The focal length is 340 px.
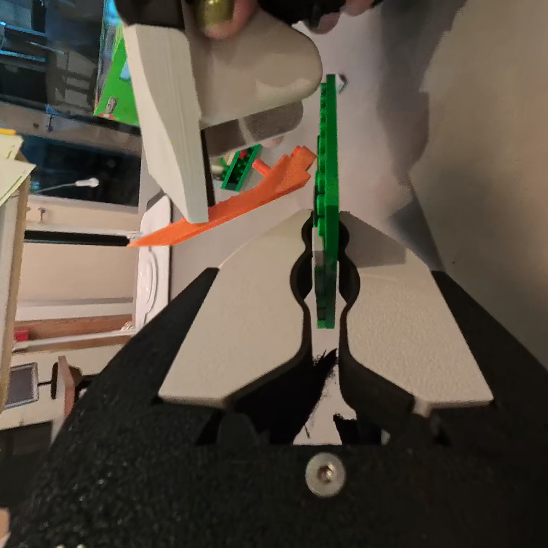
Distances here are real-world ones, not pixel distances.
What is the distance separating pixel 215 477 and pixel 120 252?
4.047 m

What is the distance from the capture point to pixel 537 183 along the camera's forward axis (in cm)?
9.9

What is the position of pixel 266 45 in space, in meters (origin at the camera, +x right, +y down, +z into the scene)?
(-0.002, -0.073, 0.102)

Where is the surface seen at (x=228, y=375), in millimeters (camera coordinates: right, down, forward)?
(-8, 19, 72)

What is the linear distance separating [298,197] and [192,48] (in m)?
0.129

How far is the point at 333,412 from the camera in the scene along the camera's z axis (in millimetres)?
188

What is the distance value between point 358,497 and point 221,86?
105 mm

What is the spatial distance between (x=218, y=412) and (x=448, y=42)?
15.8 centimetres

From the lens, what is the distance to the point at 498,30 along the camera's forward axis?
106mm

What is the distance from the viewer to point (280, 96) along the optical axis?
0.105 metres

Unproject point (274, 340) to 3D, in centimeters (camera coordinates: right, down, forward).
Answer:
(0.1, 1.4, 7.7)

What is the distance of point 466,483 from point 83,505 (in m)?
0.056

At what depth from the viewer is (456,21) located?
0.120 m

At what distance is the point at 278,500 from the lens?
51mm

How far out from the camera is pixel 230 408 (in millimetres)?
67

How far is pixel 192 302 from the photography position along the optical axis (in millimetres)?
89

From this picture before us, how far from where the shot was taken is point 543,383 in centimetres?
6.2

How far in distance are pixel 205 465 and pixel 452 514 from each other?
3.5cm
